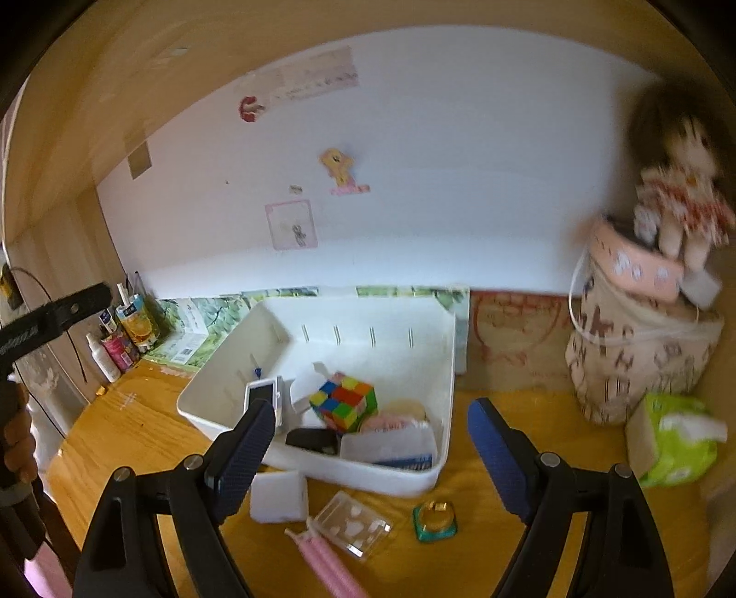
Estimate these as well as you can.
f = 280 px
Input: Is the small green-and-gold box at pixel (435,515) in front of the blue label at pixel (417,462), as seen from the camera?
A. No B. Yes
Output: B.
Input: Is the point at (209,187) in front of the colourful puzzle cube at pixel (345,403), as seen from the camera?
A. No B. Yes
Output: A.
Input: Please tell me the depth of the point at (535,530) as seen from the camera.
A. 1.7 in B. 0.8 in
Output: A.
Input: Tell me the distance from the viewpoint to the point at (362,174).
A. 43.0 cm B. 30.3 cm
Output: B.
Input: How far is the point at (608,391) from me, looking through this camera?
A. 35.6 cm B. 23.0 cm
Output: B.
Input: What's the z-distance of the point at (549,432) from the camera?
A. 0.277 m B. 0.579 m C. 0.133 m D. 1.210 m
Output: A.
